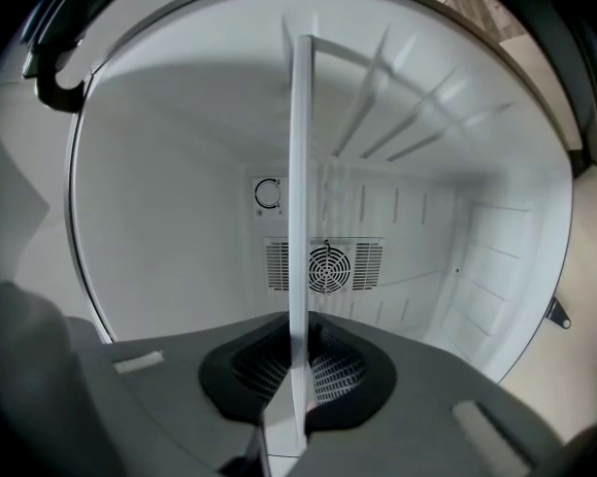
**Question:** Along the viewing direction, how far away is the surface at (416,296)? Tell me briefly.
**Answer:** Around 25.2 cm.

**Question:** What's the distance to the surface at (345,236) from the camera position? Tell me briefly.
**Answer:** Maybe 24.0 cm.

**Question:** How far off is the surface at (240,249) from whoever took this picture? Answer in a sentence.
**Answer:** That's 25.8 cm.

